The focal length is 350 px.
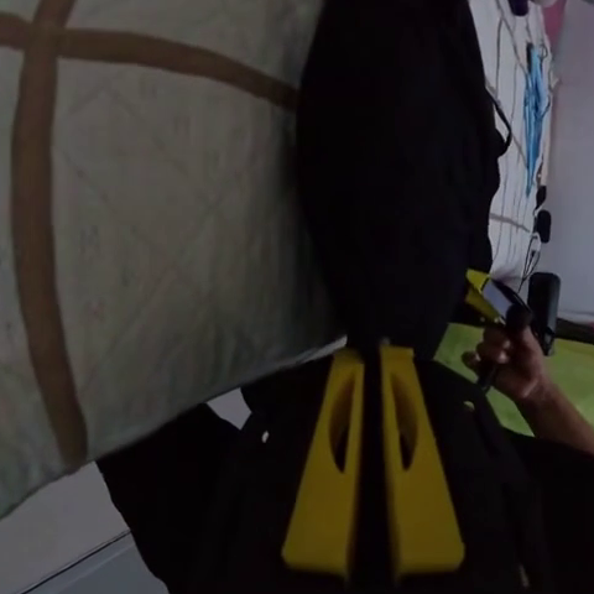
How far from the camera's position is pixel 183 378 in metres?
0.207

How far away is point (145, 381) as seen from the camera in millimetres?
183

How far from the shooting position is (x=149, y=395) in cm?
19.1

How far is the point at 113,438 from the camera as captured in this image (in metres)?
0.179

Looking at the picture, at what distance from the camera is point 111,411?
171 millimetres

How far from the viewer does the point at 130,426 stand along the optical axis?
18.6 cm
